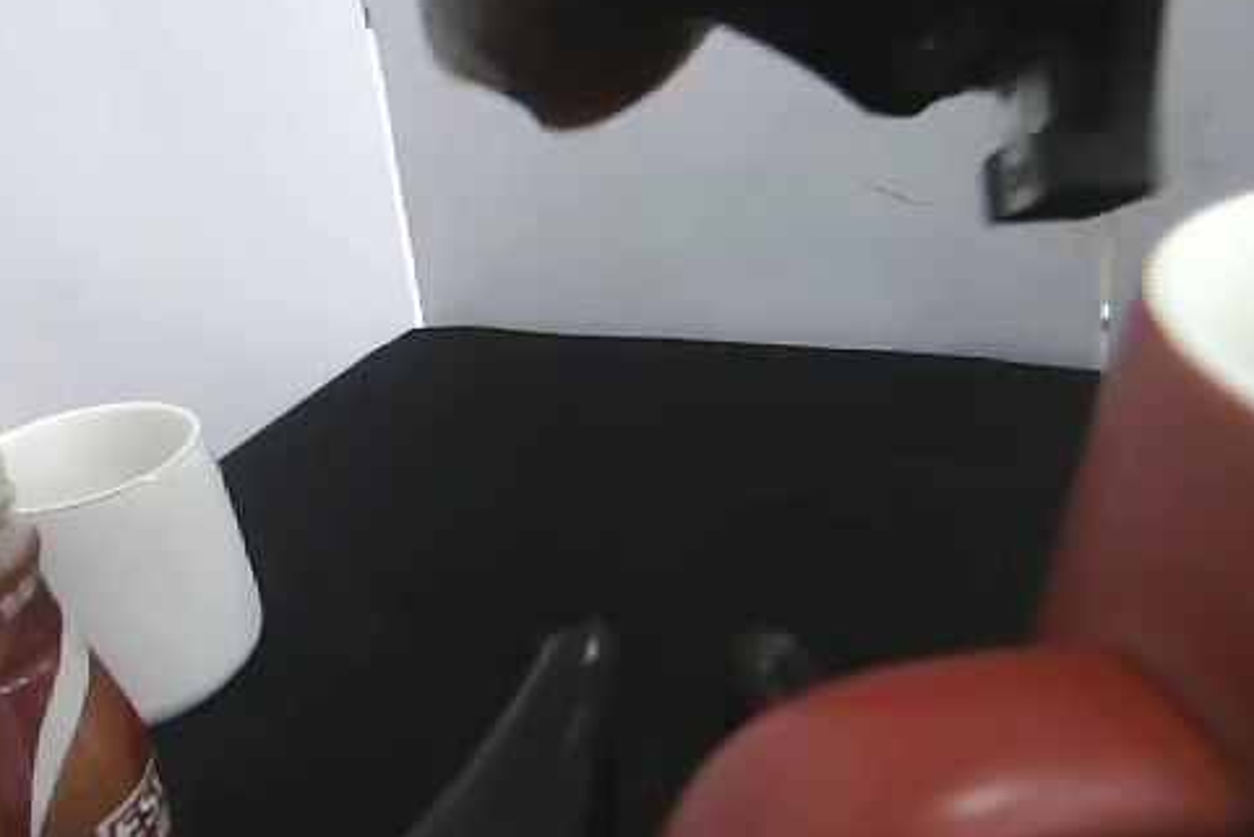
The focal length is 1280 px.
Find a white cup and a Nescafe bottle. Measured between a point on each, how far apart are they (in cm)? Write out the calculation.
White cup: pixel (134, 543), depth: about 42.3 cm
Nescafe bottle: pixel (3, 804), depth: about 29.0 cm
Difference in the image plane: about 4.8 cm
Depth difference = 42.3 - 29.0 = 13.3 cm
Straight-line distance = sqrt(difference in the image plane^2 + depth difference^2) = sqrt(4.8^2 + 13.3^2) = 14.1 cm
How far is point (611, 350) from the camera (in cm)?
71.9
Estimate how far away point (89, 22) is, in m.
0.550
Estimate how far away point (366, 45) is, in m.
0.739
